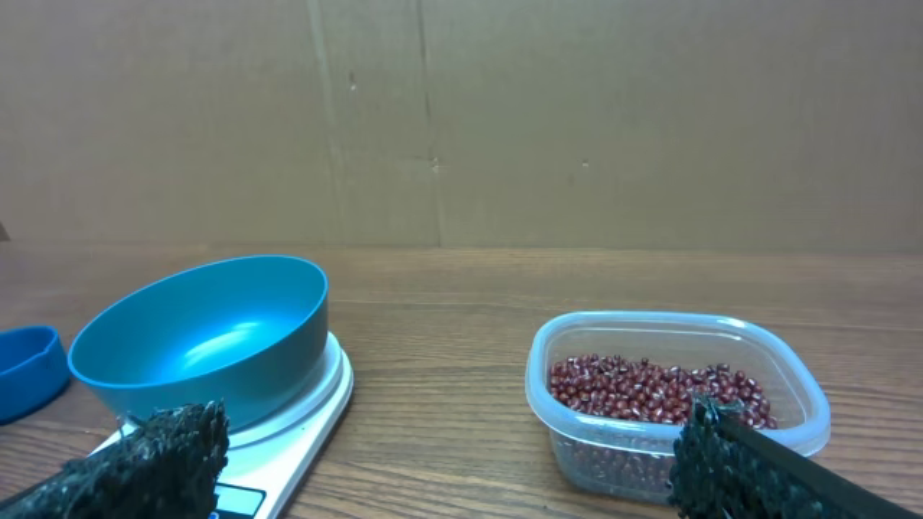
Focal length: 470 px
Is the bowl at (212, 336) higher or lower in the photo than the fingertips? higher
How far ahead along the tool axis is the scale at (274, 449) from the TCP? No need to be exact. 16 cm
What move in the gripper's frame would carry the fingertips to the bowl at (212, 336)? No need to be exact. left: 21 cm, down: 15 cm, forward: 26 cm
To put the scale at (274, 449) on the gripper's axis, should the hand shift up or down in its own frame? down
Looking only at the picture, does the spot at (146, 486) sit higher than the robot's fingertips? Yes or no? no
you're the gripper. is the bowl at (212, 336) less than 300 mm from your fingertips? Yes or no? no
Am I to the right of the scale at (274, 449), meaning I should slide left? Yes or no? yes
